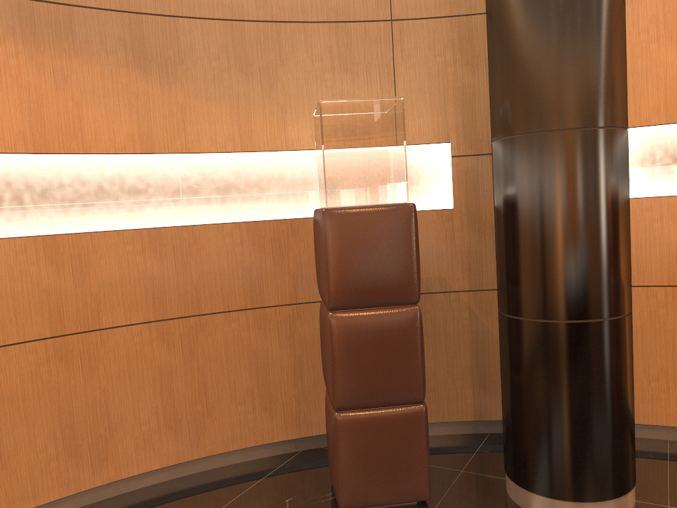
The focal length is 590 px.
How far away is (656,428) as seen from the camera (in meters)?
3.51

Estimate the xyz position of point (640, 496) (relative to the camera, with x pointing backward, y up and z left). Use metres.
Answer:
(-2.87, -1.19, -1.48)

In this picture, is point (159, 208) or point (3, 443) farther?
point (159, 208)

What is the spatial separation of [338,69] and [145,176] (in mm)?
1292

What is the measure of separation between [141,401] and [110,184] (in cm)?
119

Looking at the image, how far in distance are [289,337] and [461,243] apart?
1198mm

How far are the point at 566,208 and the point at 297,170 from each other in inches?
62.6

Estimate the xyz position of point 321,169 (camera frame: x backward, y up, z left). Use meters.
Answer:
(-2.84, 0.41, 0.08)

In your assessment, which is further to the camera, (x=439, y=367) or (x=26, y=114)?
(x=439, y=367)

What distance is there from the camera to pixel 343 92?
352 cm

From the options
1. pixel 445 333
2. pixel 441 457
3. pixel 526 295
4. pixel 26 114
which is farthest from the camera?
pixel 445 333

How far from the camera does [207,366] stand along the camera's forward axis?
3.38 metres

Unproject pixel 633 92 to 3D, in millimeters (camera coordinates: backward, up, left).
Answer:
(-3344, 922, -1680)

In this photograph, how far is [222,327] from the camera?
11.2 ft

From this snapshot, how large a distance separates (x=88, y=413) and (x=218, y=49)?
6.90 feet

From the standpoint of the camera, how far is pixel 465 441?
3.65m

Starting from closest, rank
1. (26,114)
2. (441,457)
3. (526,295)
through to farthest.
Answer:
(526,295), (26,114), (441,457)

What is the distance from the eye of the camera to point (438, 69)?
355cm

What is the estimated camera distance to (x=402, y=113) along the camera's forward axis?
276 cm

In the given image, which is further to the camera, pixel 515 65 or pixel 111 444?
pixel 111 444

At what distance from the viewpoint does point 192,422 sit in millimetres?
3362

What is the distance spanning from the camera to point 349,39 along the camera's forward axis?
351 cm

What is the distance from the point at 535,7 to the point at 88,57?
2195mm
